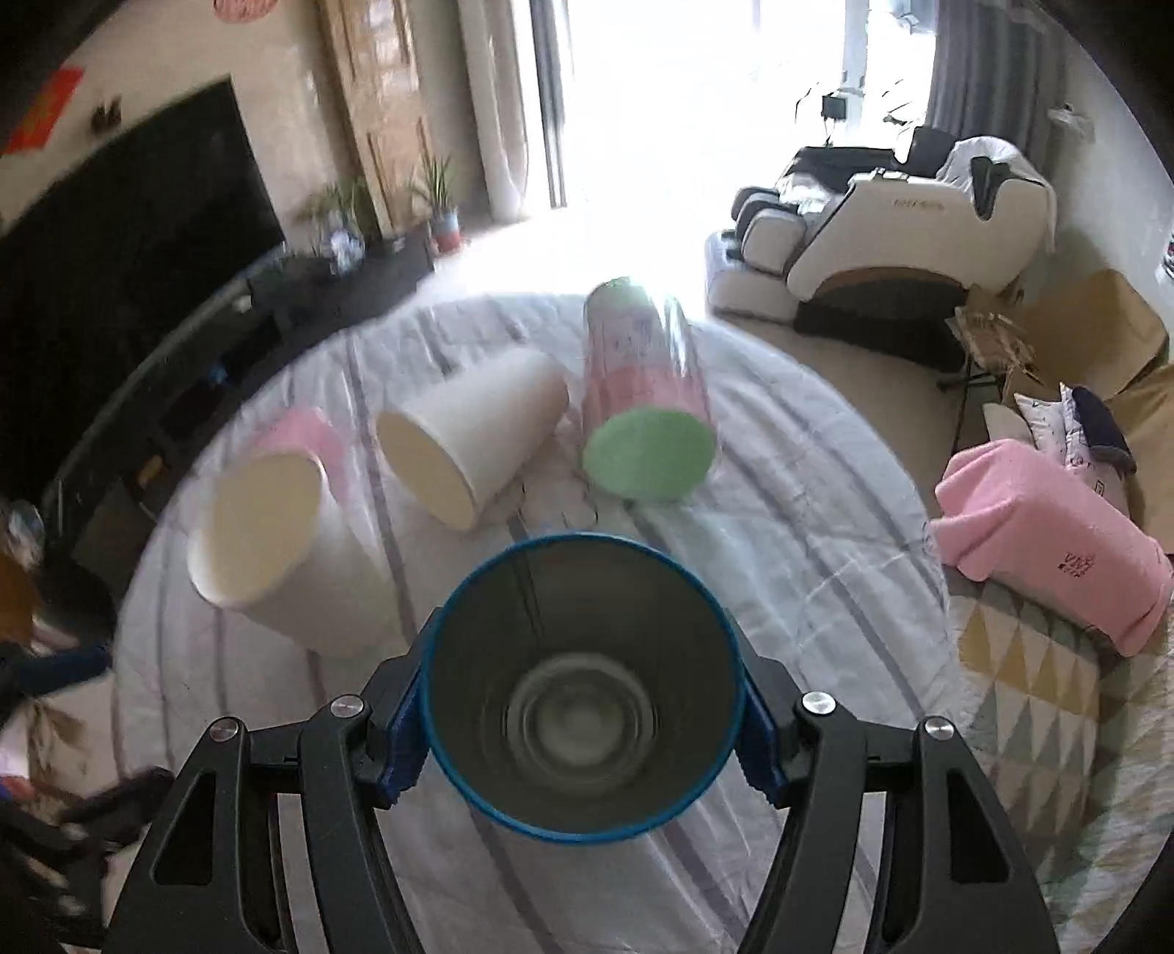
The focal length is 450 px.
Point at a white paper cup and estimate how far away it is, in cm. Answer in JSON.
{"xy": [458, 442], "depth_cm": 18.8}
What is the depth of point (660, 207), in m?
2.277
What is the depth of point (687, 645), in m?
0.100
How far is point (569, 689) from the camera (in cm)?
11.6
